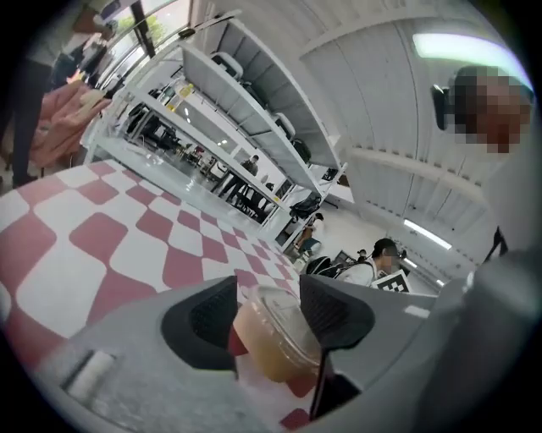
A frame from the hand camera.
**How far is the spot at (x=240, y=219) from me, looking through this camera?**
Roughly 131.6cm.

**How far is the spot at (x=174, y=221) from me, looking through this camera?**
Roughly 24.3cm.

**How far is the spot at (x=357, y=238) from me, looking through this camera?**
Roughly 412.3cm.

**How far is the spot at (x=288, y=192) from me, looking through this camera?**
Roughly 196.9cm.

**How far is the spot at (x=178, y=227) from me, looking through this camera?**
Roughly 23.5cm.

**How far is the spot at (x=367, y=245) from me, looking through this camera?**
Roughly 384.8cm.

